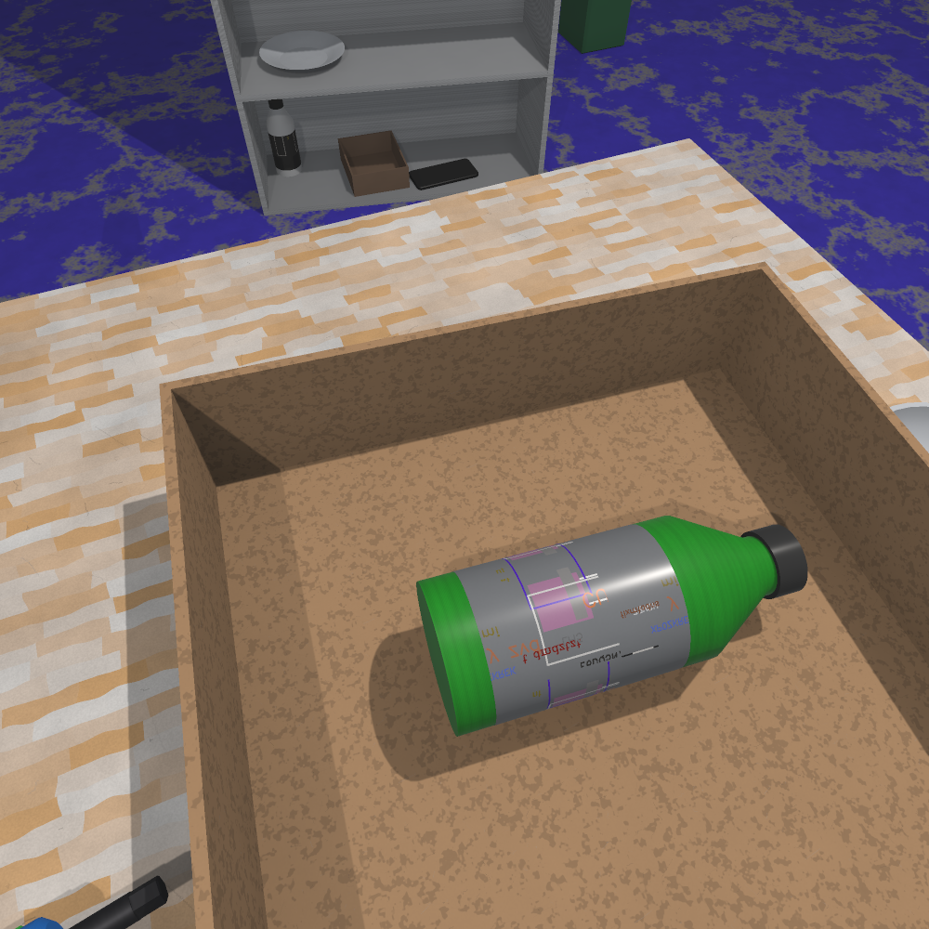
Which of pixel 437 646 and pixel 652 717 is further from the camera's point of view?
pixel 652 717

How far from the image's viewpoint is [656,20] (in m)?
2.110

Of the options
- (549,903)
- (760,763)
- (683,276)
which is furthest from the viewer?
(683,276)

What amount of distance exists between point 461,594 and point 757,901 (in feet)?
0.510

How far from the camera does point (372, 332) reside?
0.443 metres

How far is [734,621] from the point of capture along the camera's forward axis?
281 mm

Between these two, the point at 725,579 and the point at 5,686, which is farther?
the point at 5,686

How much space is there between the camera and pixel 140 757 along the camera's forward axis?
0.965 feet

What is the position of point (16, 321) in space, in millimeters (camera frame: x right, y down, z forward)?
(-278, -88, 446)

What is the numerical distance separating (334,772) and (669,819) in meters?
0.133

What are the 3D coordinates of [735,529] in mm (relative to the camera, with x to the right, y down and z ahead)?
(134, 32, 357)

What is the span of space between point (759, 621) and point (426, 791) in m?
0.166

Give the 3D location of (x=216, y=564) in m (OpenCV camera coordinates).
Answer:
(-0.111, 0.045, 0.323)

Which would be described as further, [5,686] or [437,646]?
[5,686]

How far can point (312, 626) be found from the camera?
12.80 inches

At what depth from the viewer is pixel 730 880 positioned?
267mm

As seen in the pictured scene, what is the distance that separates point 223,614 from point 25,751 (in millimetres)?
94

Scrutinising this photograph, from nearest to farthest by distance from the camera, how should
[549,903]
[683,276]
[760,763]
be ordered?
[549,903] → [760,763] → [683,276]

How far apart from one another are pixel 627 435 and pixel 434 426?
10.5 centimetres

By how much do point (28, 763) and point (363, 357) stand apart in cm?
21.9

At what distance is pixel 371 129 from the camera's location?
5.415 feet

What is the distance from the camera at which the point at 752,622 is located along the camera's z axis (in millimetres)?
328

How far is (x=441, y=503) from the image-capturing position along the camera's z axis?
36.5 centimetres
